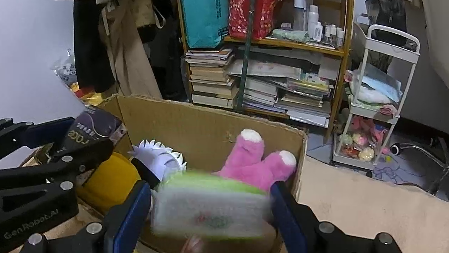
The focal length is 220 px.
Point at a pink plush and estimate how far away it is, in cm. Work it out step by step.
Pixel: (245, 165)
Opposite edges: (231, 150), (286, 179)
Size in pixels = √((286 - 231)² + (179 - 150)²) = 62 px
Real size ≈ 5.7 cm
Distance = focal length · real size / size in pixels = 220 · 5.7 / 62 = 20.2 cm
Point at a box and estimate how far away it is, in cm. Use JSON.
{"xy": [202, 133], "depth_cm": 24.1}
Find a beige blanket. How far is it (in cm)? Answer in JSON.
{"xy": [365, 213], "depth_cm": 21.5}
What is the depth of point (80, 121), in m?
0.160
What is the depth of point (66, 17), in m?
0.852
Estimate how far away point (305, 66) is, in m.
0.842
